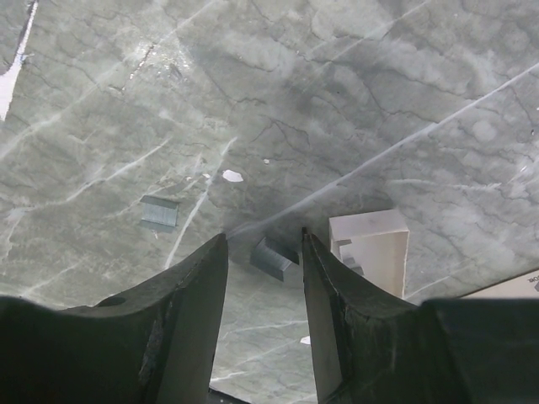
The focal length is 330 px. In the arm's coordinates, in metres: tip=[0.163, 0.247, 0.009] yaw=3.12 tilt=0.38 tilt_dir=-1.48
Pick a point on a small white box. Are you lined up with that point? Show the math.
Small white box: pixel (369, 241)
Going straight down, the gripper lands at: (264, 240)
Gap right in the picture ≈ 0.047 m
Gap up in the picture ≈ 0.000 m
Picture right, in the arm's axes = (cos(yaw), sin(yaw)) = (cos(3.12), sin(3.12)) = (-1.000, 0.022)
Picture up, in the arm's axes = (-sin(yaw), cos(yaw)) = (-0.022, -1.000)
Move = gap right * picture right + gap up * picture up = 0.047 * (-1.000, 0.022) + 0.000 * (-0.022, -1.000) = (-0.047, 0.001) m
New position = tip + move = (0.163, 0.247) + (-0.047, 0.001) = (0.116, 0.248) m
Distance to move = sqrt((-0.047)^2 + 0.001^2) = 0.047 m
Lined up (within 0.02 m)? 0.047 >= 0.02, so no
